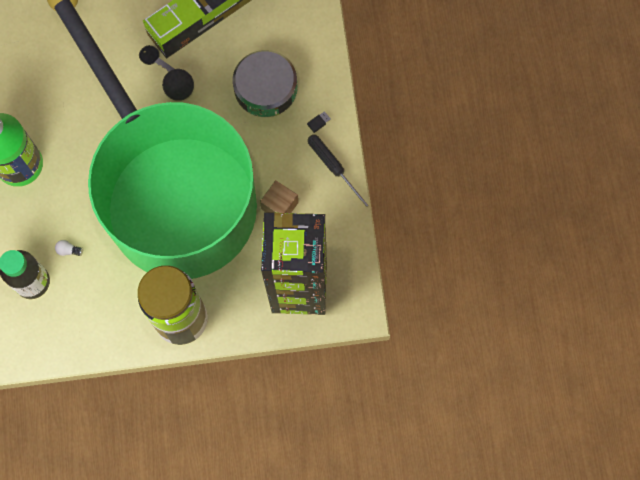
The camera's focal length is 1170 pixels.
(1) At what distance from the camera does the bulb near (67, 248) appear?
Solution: 1.49 meters
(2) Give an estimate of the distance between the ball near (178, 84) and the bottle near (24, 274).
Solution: 0.32 meters
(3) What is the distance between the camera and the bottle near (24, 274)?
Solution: 1.41 meters
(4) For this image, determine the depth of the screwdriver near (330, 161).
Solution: 1.52 meters
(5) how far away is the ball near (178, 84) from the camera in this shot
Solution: 1.52 meters
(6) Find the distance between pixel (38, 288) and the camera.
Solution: 1.46 meters
